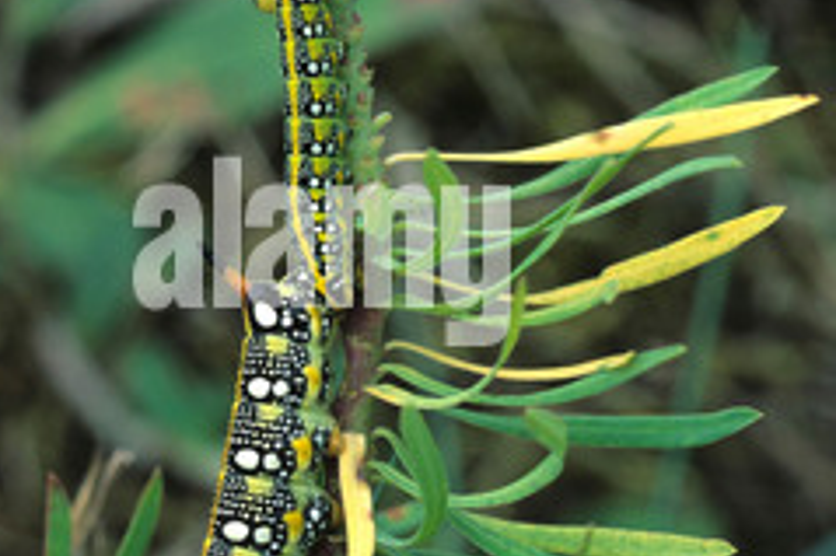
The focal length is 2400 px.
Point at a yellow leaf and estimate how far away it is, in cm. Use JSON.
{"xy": [641, 134], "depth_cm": 21.7}
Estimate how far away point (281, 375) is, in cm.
22.9
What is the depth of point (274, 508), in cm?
23.0
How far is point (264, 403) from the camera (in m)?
0.230
